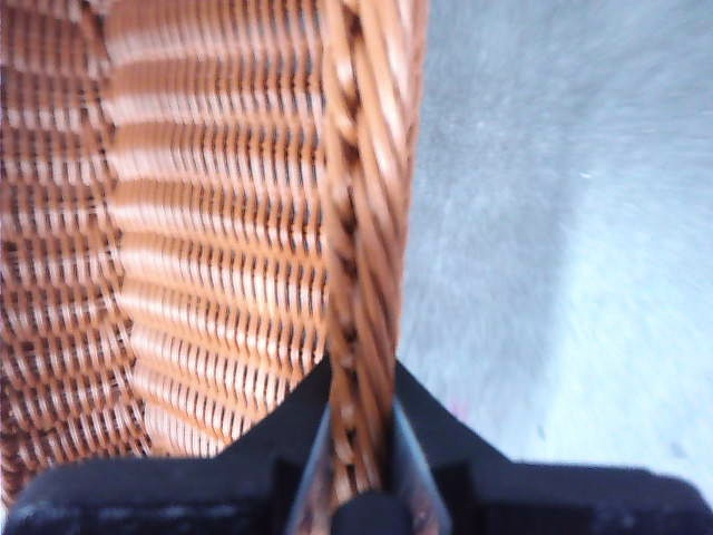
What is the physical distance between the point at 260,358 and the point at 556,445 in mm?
139

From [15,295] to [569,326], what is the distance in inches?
9.28

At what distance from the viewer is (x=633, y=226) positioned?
0.199 metres

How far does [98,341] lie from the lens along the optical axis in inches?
9.23

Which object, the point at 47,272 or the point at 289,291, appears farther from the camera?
the point at 47,272

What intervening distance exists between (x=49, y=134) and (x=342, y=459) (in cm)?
19.6

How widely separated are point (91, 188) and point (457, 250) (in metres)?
0.165

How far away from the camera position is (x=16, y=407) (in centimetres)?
21.2

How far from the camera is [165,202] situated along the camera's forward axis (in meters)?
0.209

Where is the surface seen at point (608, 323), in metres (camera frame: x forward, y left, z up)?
(0.209, -0.101, -0.024)

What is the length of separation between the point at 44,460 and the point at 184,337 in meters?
0.082

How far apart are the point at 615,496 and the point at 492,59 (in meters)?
0.182

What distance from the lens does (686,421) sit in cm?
20.9

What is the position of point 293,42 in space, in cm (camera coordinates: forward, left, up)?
(16.5, 2.3, 7.3)

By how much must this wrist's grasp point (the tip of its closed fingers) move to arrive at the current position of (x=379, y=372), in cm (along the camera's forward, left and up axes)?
(-3.5, -0.3, 0.5)

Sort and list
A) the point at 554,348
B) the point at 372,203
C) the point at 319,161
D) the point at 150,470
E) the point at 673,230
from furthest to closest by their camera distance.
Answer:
the point at 554,348
the point at 673,230
the point at 319,161
the point at 372,203
the point at 150,470

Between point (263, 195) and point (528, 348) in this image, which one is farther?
point (528, 348)

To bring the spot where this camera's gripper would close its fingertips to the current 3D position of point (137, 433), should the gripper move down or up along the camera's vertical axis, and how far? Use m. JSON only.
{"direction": "down", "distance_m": 0.054}

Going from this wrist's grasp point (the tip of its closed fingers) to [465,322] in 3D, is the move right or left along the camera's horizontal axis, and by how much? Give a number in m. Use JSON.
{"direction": "right", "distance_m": 0.045}

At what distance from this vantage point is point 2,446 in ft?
0.681

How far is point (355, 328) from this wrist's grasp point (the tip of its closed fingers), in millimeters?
37

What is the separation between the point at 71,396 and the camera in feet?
0.747

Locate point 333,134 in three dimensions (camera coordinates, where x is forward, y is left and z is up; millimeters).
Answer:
(94, 6, 25)

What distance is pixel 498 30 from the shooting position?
0.197 meters

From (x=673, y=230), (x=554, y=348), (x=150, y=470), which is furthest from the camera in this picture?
(x=554, y=348)

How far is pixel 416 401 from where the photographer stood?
100 mm
